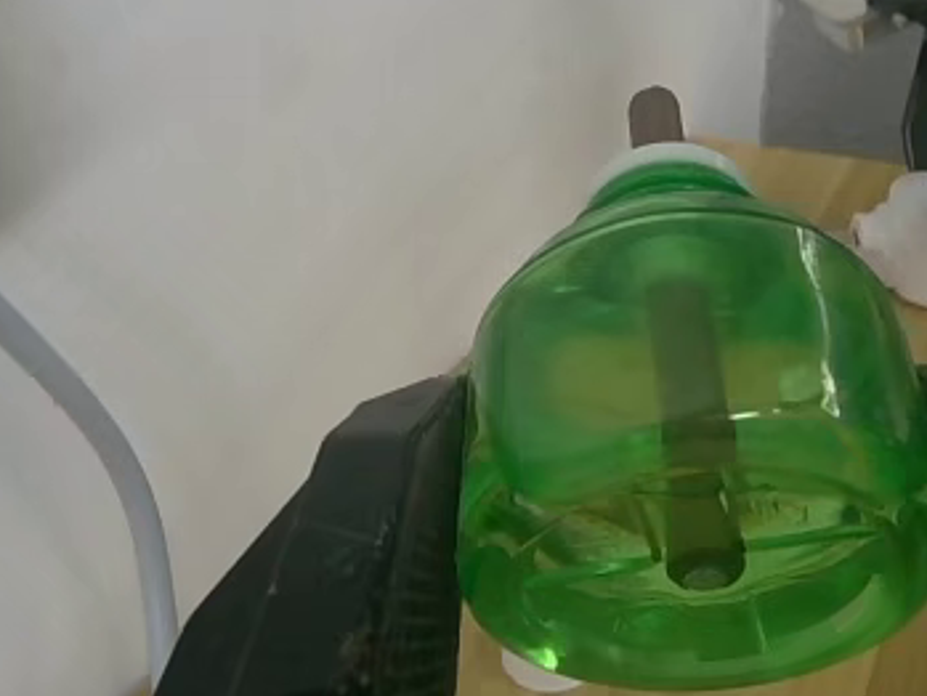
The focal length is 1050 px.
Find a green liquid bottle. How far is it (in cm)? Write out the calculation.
Position in the image: (705, 495)
Edges: (471, 415), (925, 415)
Size in the image = 925 - 471 = 454 px
Actual size: about 3.7 cm
Depth = focal length * actual size / size in the image = 1050 * 3.7 / 454 = 8.6 cm
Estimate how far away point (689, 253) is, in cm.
9.1
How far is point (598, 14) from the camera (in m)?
0.452
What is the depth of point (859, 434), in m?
0.079
